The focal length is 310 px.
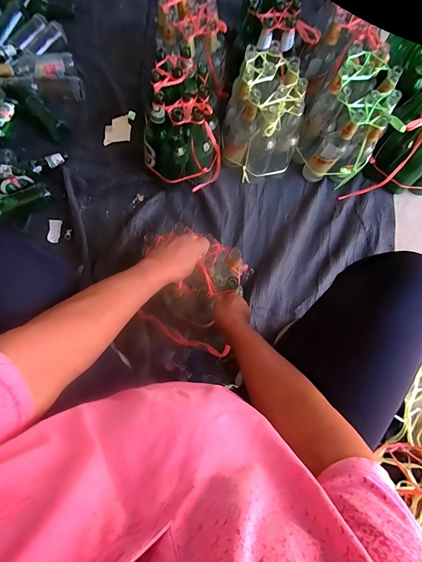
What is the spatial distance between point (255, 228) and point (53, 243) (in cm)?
60.8

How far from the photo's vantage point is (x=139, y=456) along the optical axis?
271 mm

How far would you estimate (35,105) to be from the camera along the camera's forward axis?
99.5cm

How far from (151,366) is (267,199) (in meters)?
0.607

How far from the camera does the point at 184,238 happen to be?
58.1 centimetres

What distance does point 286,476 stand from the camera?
10.49 inches

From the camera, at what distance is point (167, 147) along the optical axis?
2.641 feet

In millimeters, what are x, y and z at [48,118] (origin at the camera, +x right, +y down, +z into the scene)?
(-532, -530, 1001)

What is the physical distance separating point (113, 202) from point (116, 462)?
816 mm

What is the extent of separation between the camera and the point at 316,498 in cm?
23.8

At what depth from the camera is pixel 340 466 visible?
11.29 inches

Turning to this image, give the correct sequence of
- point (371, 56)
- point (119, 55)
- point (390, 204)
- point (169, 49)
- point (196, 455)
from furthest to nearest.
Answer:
point (119, 55) > point (390, 204) > point (169, 49) > point (371, 56) > point (196, 455)

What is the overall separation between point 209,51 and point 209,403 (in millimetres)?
900

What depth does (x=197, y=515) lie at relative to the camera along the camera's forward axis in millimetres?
214

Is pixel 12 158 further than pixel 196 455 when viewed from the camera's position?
Yes

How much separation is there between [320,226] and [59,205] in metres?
0.791

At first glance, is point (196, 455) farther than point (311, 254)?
No

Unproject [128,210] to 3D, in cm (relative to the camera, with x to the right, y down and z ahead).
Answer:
(-25.1, -21.4, 93.1)

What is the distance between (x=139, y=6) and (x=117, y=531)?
4.915 ft

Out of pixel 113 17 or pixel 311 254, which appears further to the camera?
pixel 113 17

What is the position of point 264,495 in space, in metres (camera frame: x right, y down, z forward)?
(0.042, 0.167, 0.238)

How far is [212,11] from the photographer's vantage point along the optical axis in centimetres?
81.6

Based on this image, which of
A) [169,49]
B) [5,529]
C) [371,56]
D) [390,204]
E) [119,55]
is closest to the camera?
[5,529]
